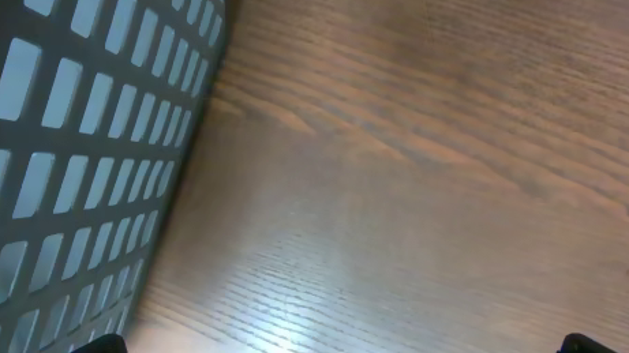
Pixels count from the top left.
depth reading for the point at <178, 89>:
28 centimetres
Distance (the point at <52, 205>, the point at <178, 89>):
11 centimetres
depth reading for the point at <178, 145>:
32 centimetres
